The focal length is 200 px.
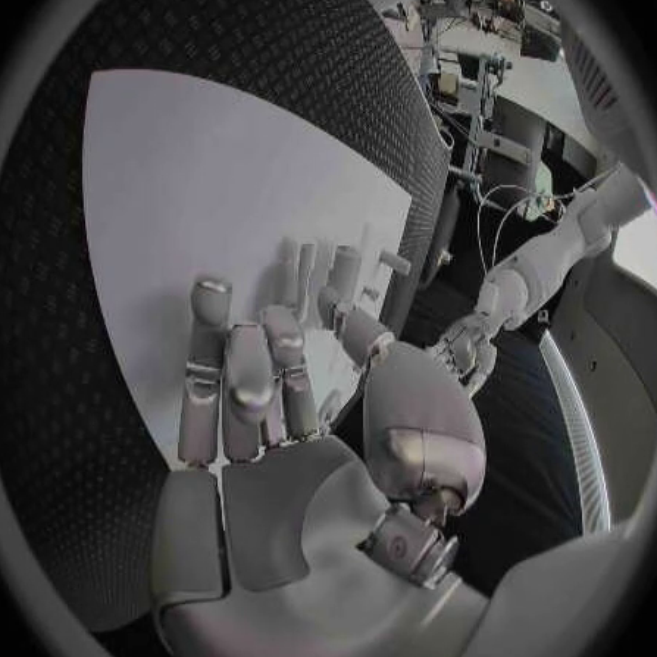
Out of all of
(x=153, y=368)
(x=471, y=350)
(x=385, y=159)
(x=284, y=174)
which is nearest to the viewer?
(x=153, y=368)

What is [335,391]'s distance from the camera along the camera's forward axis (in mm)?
337

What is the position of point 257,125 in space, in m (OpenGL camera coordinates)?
(-0.037, 0.088, -0.081)

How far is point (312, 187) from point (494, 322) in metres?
0.411

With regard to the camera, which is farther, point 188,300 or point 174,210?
point 188,300

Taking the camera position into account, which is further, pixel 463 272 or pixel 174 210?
pixel 463 272

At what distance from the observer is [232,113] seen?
0.223ft

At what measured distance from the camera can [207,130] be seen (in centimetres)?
6.3

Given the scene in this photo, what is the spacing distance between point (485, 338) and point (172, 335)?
48.9 cm

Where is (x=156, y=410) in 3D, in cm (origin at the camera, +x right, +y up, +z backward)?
(-10.8, -4.2, -9.1)

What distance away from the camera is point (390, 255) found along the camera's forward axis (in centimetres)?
24.9

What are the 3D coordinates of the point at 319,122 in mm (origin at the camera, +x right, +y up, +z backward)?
(-5, 118, -111)

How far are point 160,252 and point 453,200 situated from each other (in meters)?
1.651

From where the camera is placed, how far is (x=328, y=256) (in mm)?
177

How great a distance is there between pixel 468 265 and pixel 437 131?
8.417 feet

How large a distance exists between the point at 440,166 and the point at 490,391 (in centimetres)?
161.3

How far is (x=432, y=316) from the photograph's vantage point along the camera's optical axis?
1912 mm

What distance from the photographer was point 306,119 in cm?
10.3

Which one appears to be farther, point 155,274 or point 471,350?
point 471,350

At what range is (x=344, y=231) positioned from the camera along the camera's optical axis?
18.3 cm

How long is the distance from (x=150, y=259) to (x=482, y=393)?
1891 millimetres

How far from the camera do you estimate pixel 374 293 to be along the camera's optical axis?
245mm

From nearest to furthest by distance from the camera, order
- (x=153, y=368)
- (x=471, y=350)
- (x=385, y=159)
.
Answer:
(x=153, y=368) → (x=385, y=159) → (x=471, y=350)
